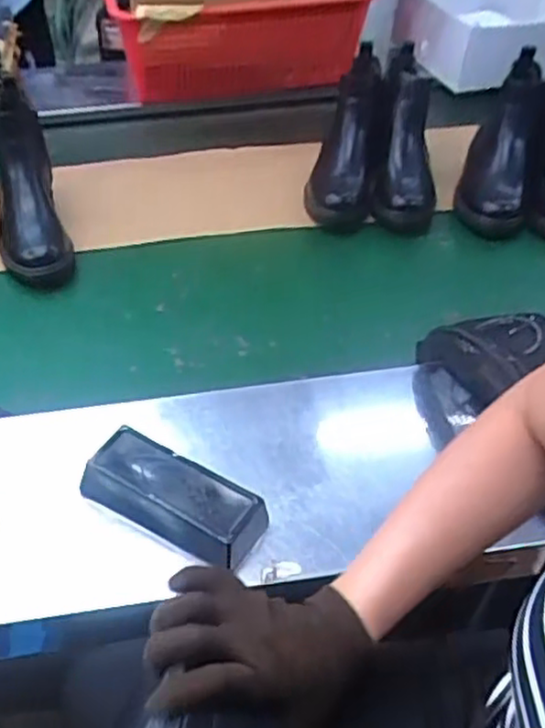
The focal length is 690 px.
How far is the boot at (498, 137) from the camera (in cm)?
100.5
